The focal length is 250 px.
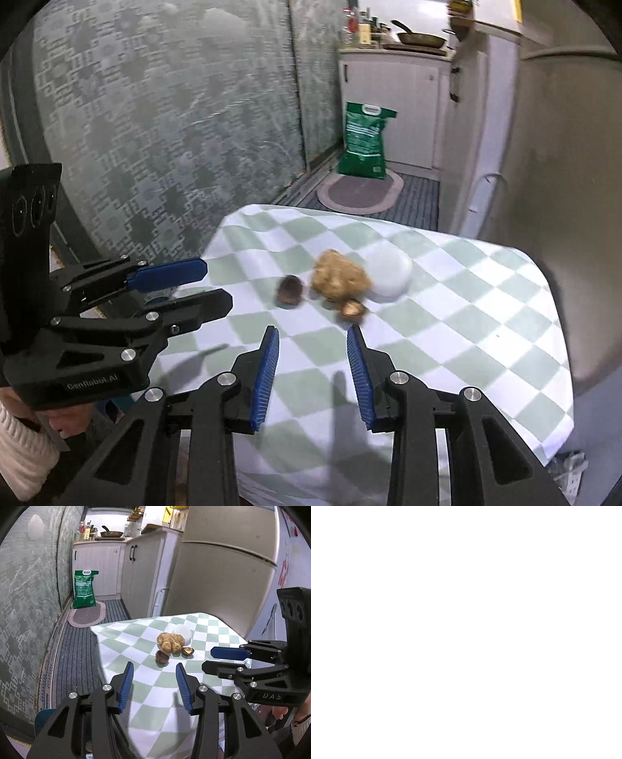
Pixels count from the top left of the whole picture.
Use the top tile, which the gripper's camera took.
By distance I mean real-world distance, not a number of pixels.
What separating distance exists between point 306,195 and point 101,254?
892mm

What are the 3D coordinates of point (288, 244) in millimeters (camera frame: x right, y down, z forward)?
(-21, -8, 225)

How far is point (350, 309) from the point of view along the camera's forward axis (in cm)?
16.3

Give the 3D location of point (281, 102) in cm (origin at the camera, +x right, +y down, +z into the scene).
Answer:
(-10.7, -55.6, 79.4)

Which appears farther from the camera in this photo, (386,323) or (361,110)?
(361,110)

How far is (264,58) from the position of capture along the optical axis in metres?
0.63

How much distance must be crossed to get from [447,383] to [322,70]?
53.62 inches

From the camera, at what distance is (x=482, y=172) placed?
400 millimetres

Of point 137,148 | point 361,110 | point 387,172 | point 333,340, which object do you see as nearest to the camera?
point 333,340

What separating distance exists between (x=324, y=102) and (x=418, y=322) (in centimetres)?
130.0

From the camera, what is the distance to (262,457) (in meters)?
0.09

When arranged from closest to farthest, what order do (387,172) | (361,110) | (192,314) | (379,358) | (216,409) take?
(216,409) < (379,358) < (192,314) < (361,110) < (387,172)

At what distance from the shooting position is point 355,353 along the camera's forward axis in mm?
96

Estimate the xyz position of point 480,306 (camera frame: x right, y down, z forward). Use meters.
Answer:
(0.126, 0.038, 0.150)

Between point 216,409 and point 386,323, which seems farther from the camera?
point 386,323

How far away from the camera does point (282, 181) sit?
955mm

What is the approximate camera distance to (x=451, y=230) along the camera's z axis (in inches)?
20.84

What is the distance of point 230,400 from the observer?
6.7cm

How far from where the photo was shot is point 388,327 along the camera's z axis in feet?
0.51

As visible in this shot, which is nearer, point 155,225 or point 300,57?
point 155,225

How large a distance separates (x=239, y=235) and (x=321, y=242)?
73 millimetres

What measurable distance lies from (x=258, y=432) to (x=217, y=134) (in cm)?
67.6

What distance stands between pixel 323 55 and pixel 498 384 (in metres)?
1.41
